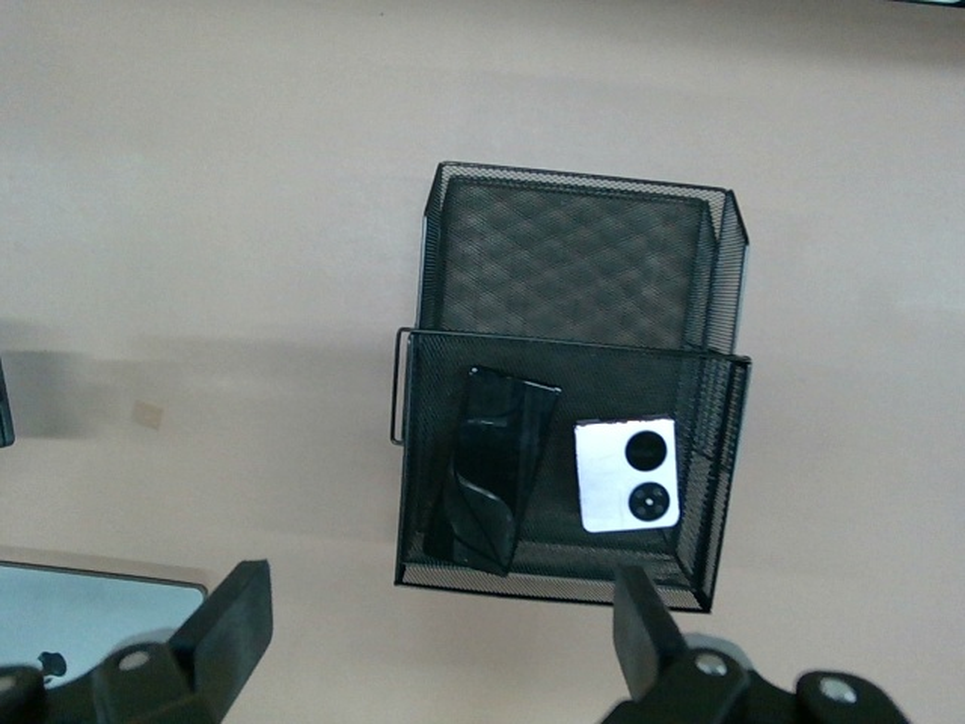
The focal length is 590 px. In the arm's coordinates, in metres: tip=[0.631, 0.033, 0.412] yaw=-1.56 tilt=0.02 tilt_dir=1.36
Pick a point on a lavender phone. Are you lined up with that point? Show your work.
Lavender phone: pixel (626, 475)
Where the gripper would land: (476, 402)
Offset right in the picture ~ 0.112 m
Offset up in the picture ~ -0.058 m
Picture right, in the arm's axes = (cos(yaw), sin(yaw)) = (cos(-1.56), sin(-1.56)) = (0.011, -1.000)
Picture up, in the arm's axes = (-sin(yaw), cos(yaw)) = (1.000, 0.011)
Move = offset right * picture right + offset up * picture up = 0.112 * (0.011, -1.000) + (-0.058) * (1.000, 0.011) = (-0.057, -0.113) m
Goal = tip + move = (0.631, 0.033) + (-0.057, -0.113) = (0.574, -0.080) m
Distance to move = sqrt((-0.057)**2 + (-0.113)**2) = 0.127 m
Lined up (within 0.02 m)? 0.127 >= 0.02, so no
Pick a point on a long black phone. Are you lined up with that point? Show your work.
Long black phone: pixel (489, 468)
Where the gripper would land: (476, 402)
Offset right in the picture ~ 0.008 m
Offset up in the picture ~ -0.052 m
Picture right, in the arm's axes = (cos(yaw), sin(yaw)) = (cos(-1.56), sin(-1.56)) = (0.011, -1.000)
Picture up, in the arm's axes = (-sin(yaw), cos(yaw)) = (1.000, 0.011)
Move = offset right * picture right + offset up * picture up = 0.008 * (0.011, -1.000) + (-0.052) * (1.000, 0.011) = (-0.052, -0.009) m
Goal = tip + move = (0.631, 0.033) + (-0.052, -0.009) = (0.579, 0.024) m
Distance to move = sqrt((-0.052)**2 + (-0.009)**2) = 0.053 m
Lined up (within 0.02 m)? 0.053 >= 0.02, so no
